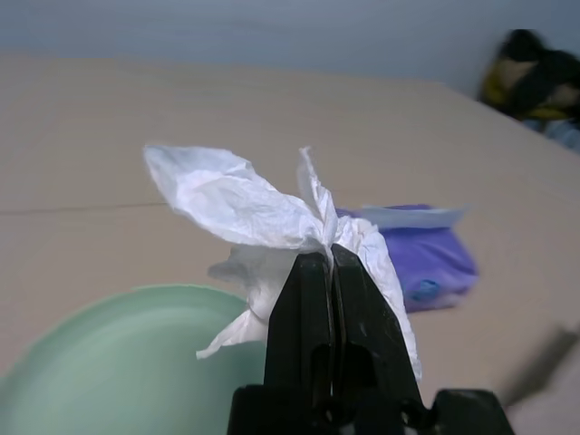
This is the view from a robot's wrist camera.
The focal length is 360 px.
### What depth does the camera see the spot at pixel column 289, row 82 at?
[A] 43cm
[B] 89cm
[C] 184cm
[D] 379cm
B

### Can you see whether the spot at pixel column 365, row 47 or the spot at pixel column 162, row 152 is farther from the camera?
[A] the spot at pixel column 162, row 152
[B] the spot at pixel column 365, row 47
B

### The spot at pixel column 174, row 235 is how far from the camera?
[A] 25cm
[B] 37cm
B

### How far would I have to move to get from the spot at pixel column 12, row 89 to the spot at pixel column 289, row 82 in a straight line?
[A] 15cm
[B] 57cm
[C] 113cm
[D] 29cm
B

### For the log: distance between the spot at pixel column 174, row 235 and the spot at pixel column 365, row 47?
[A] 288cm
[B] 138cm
B

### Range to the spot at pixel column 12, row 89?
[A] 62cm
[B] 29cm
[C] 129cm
A

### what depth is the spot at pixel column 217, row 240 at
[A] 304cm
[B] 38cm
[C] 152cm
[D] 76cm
B

